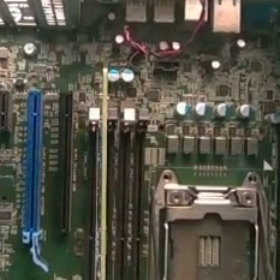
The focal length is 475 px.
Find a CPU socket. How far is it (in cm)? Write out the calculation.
Location: (211, 248)
Opposite edges: (152, 248), (268, 251)
Size in the image = sqrt((268 - 152)^2 + (251 - 248)^2) = 116 px
True size: about 7.6 cm
Depth = focal length * true size / size in the image = 475 * 7.6 / 116 = 31.1 cm
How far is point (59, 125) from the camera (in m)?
0.310
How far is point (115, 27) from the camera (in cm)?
31.6
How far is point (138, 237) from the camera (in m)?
0.310
